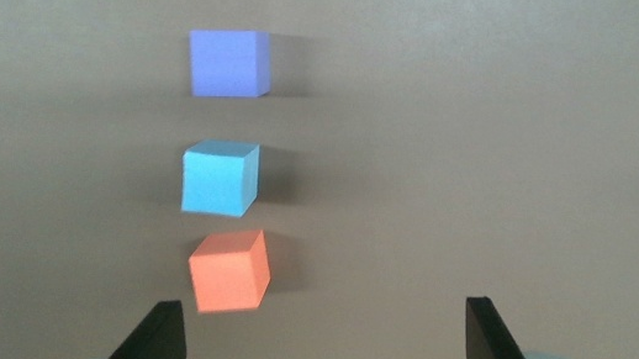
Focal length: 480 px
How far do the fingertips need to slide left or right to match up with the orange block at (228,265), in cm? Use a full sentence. Measured left/right from the fingertips, the orange block at (228,265) sits 11.4 cm left.
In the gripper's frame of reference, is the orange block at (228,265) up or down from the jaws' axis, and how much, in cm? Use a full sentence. The up/down move of the end effector in its own frame that lines it up with the orange block at (228,265) is 10.8 cm down.
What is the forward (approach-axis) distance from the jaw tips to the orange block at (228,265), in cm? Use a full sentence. The forward offset of the orange block at (228,265) from the gripper's fingertips along the gripper's pointing direction is 30.0 cm.
